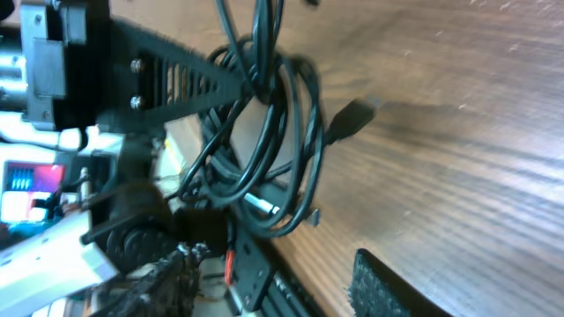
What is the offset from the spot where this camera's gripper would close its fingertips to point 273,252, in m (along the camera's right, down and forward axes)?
(-0.006, 0.070, 0.221)

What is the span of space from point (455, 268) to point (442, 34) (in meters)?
0.16

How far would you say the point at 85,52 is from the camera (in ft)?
0.49

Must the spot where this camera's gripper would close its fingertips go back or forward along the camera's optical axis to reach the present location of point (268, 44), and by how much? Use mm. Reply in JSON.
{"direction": "forward", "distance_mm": 52}

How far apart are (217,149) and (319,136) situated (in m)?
0.08

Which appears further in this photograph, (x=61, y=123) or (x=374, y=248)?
(x=374, y=248)

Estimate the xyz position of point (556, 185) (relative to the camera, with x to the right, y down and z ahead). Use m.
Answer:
(0.146, 0.015, 0.150)

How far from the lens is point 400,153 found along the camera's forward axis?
0.22 metres

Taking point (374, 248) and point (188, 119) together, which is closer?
point (374, 248)

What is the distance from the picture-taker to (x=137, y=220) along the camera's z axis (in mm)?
261

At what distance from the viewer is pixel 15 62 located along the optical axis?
6.19 inches

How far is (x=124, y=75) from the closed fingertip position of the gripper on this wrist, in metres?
0.14

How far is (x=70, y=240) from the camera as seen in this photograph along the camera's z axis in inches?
10.09

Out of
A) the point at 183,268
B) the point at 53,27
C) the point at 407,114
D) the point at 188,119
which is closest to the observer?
the point at 183,268

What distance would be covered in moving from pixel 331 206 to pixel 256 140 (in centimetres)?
15.9

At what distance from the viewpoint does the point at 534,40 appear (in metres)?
0.16

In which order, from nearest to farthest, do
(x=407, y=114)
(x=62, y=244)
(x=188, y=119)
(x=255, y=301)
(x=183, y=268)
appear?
(x=183, y=268)
(x=407, y=114)
(x=62, y=244)
(x=255, y=301)
(x=188, y=119)

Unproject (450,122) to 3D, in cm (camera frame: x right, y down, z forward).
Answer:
(11.7, -2.3, 19.5)

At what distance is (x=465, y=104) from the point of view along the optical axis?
0.19 metres

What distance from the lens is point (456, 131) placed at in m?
0.19

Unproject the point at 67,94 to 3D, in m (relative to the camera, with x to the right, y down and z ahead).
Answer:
(-0.109, -0.032, 0.145)

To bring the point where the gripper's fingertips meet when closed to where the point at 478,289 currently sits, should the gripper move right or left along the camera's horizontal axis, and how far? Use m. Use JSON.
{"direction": "right", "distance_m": 0.121}

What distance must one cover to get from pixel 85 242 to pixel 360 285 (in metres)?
0.26

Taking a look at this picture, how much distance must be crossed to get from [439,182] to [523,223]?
0.164 feet

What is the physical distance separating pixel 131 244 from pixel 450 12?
1.060 ft

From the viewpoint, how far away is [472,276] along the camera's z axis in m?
0.17
